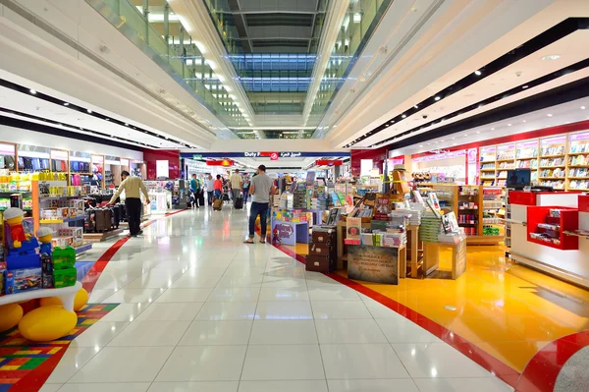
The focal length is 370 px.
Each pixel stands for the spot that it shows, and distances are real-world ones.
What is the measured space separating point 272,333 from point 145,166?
19.9 metres

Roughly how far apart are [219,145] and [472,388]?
20.5 metres

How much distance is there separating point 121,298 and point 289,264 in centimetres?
250

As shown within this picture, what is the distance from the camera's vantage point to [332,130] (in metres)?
18.2

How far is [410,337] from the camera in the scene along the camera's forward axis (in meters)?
3.12

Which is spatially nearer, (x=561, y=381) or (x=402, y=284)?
(x=561, y=381)

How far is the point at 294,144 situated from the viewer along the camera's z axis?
21.2 meters

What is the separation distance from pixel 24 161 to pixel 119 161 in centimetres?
679

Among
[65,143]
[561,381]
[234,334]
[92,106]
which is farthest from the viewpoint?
[65,143]

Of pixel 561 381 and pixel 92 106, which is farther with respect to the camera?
pixel 92 106

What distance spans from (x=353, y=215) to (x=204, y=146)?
54.2 feet

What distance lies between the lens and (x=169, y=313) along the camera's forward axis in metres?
3.67

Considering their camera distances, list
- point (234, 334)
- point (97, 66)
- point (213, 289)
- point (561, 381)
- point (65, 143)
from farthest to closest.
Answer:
point (65, 143), point (97, 66), point (213, 289), point (234, 334), point (561, 381)

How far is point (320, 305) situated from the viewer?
155 inches

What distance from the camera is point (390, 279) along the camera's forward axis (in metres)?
4.71

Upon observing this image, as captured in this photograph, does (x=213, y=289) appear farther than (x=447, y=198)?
No

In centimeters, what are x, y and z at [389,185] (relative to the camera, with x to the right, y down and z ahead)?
(158, -18, 612)

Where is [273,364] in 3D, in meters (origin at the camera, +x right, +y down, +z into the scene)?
(-0.15, 1.22, 2.65)

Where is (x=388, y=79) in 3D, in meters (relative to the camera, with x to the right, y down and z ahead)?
(2.20, -2.74, 8.59)

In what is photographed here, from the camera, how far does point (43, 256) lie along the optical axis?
3.15m

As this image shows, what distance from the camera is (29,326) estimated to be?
9.79ft

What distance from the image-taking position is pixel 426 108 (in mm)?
9141

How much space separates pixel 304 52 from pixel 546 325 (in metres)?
18.5
